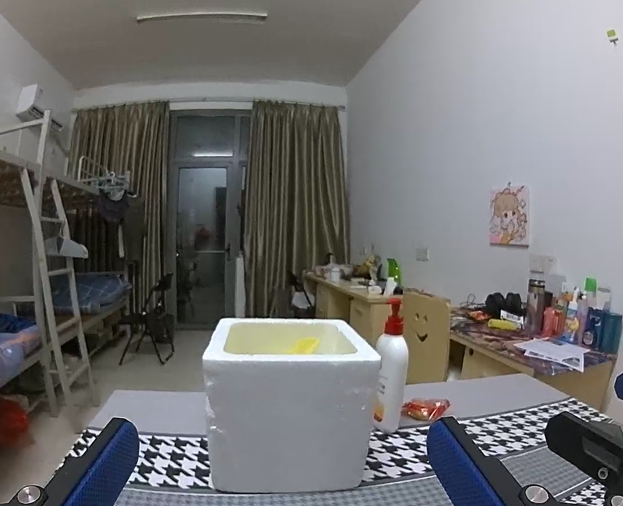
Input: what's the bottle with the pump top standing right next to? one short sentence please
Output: it's standing next to the white foam box.
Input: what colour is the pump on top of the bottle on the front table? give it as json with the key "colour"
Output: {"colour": "red"}
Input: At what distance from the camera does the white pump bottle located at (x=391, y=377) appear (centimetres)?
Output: 46cm
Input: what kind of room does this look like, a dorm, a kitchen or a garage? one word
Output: dorm
